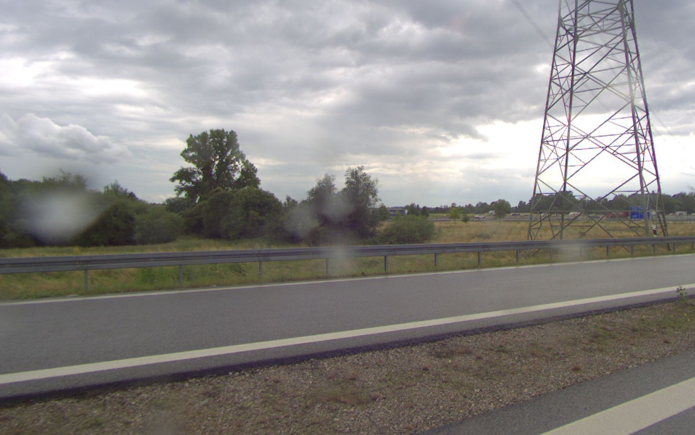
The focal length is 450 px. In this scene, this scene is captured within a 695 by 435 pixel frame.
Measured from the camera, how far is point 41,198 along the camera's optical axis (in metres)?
63.4

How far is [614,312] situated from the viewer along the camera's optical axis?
7.08m

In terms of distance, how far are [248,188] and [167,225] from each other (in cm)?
1316

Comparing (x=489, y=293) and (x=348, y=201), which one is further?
(x=348, y=201)

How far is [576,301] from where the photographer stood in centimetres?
788

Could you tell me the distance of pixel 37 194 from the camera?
209ft

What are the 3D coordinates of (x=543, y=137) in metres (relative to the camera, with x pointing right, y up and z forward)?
(18.70, 7.32, 42.96)

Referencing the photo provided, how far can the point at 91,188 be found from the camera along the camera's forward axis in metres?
63.0

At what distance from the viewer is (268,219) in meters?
63.9

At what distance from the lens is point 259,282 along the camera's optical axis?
10.7 metres

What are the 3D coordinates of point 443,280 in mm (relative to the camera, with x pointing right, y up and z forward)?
(2232, -1409, 10517)

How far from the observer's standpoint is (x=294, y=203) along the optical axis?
62115mm

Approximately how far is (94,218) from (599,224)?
191 ft

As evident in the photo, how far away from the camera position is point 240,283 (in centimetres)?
1045

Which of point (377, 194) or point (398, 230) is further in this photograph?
point (377, 194)

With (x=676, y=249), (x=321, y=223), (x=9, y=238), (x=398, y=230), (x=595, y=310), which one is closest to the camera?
(x=595, y=310)

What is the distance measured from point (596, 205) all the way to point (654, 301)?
1404 inches

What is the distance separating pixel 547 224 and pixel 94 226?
55.5m

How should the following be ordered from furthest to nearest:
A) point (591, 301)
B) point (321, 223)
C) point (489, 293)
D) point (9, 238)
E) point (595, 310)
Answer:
point (9, 238)
point (321, 223)
point (489, 293)
point (591, 301)
point (595, 310)

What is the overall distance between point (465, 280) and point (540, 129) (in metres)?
37.7

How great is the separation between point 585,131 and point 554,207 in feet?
23.0

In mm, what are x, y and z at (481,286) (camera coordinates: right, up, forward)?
(2778, -1376, 9454)

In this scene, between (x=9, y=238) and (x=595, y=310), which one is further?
(x=9, y=238)
